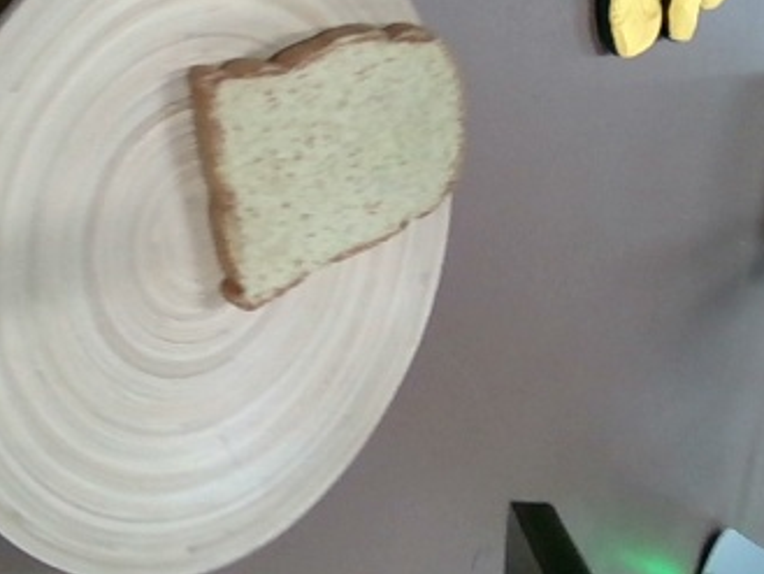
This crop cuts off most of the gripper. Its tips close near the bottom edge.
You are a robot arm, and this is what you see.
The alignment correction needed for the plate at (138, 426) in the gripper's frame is 2.4 in to the left and 2.1 in down.
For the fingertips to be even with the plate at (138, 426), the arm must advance 9.3 in.
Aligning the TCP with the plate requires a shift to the left.
